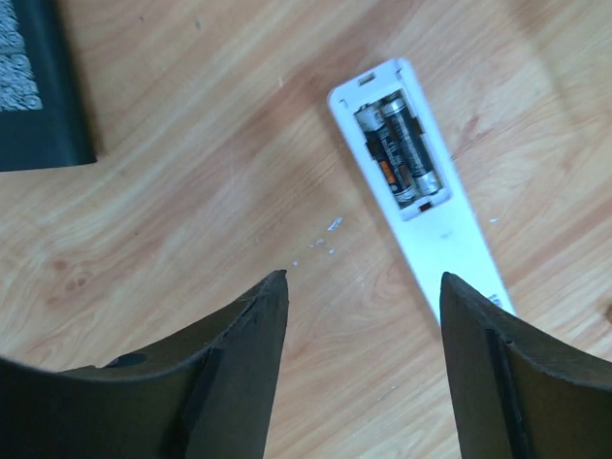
Query: Hauling the white remote at (453, 236) over to the black remote at (12, 81), which side of the white remote at (453, 236) is the leading side, left or right?
A: right
B: left
Result: B: left
Query: With x set to the white remote at (453, 236)'s center column, would img[:, :x] contain the black remote at (12, 81)'s center?
A: yes
B: no
Result: A: yes
